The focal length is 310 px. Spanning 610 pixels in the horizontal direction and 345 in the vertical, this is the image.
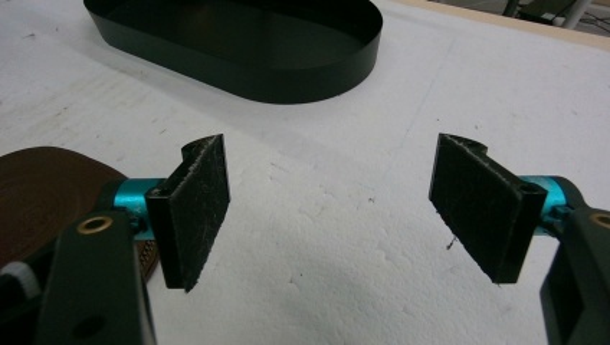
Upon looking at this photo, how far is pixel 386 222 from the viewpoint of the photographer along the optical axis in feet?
0.550

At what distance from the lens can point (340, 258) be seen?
0.509 feet

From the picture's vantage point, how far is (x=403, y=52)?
0.278m

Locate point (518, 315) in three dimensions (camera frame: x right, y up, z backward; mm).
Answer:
(94, -63, -136)

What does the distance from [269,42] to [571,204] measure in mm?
268

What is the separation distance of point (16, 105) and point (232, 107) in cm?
16.6

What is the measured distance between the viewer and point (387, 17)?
1.056 feet

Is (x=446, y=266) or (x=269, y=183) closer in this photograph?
(x=446, y=266)

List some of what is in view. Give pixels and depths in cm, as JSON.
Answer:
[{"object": "pouch", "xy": [43, 186], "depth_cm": 15.2}]

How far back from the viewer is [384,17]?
0.322 m

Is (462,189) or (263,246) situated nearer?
(462,189)

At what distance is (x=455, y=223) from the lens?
0.327ft

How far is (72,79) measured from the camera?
25.9 centimetres

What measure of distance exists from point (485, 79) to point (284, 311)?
233 millimetres

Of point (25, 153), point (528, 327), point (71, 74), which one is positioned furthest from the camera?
point (71, 74)

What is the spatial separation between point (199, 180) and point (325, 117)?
0.150m

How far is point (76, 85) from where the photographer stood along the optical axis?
0.252 meters

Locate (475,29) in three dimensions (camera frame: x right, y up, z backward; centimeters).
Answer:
(16.7, 14.0, -30.4)
